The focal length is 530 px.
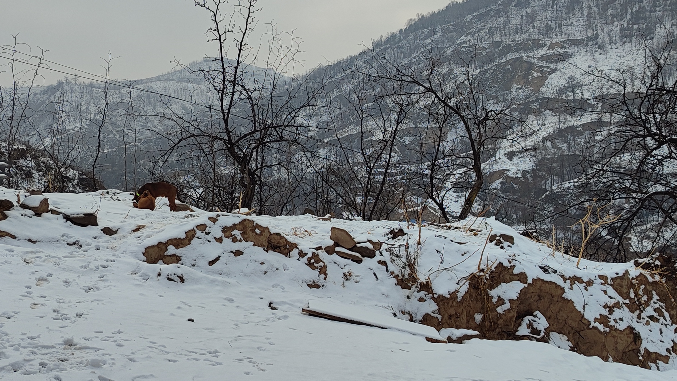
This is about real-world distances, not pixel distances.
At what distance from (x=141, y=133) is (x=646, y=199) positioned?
1011 inches

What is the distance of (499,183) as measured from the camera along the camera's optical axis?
5306 centimetres

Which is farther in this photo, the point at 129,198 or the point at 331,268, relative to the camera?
the point at 129,198

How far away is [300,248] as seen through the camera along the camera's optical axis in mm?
8151

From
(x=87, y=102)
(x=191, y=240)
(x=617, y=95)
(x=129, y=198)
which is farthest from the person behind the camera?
(x=87, y=102)

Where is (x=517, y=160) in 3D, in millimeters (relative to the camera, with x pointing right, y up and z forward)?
(23739, 4042, 69934)

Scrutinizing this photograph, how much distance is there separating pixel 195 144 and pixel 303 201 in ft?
23.5

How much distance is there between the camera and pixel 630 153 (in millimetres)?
11314

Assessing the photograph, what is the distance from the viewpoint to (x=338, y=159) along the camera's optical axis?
17.3m

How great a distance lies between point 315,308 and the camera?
6840 millimetres

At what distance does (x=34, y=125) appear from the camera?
1461 centimetres

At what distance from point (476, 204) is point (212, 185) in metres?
8.39

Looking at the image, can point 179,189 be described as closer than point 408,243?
No

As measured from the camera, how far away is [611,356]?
8.28 metres

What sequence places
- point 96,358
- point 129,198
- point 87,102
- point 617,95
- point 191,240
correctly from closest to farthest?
point 96,358
point 191,240
point 129,198
point 617,95
point 87,102

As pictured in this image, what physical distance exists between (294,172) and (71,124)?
31019 mm

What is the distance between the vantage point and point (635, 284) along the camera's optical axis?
29.9 ft

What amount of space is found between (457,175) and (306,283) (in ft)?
29.4

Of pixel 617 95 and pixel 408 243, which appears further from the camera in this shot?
pixel 617 95

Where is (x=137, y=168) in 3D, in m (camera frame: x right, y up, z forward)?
(-6.97, 0.78, 18.63)

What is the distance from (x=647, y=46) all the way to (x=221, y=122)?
1538cm

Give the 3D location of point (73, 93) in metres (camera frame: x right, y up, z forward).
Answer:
(-26.07, 9.61, 52.80)

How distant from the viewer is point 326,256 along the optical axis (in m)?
8.20
